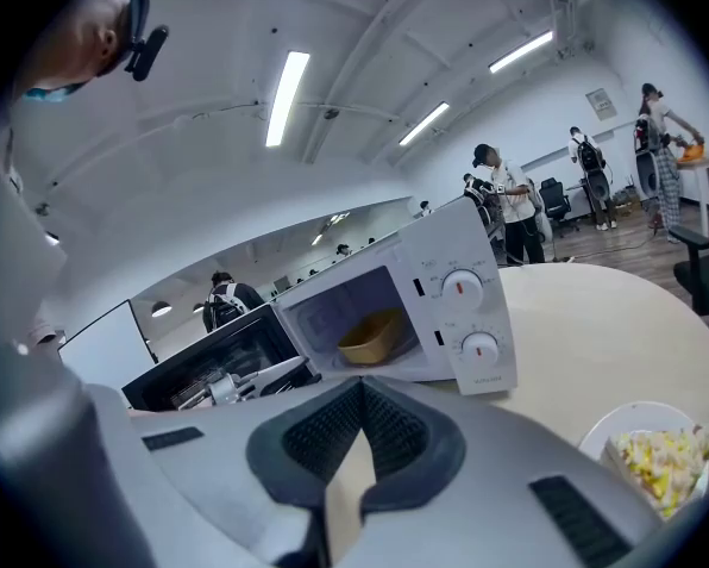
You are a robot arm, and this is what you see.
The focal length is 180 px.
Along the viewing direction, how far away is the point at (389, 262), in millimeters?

Roughly 217 mm.

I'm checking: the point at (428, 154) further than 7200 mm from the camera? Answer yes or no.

No.

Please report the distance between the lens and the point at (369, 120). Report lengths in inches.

Roughly 103.3 in.

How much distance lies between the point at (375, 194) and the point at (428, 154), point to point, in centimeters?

Roughly 172.3 cm.

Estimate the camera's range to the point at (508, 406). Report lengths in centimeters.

Roughly 15.1 cm.

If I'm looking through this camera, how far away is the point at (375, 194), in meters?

Roughly 3.890 m.

